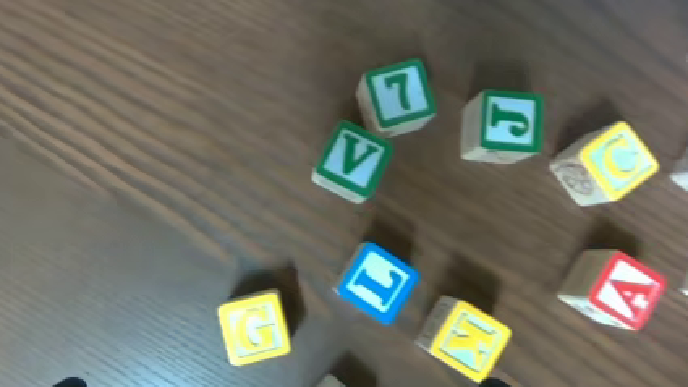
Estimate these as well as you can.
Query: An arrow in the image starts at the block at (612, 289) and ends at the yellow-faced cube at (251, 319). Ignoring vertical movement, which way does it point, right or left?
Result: left
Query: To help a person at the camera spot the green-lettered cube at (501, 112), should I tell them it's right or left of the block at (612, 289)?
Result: left
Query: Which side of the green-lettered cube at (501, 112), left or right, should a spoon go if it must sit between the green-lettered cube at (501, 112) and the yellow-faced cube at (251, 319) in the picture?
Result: left
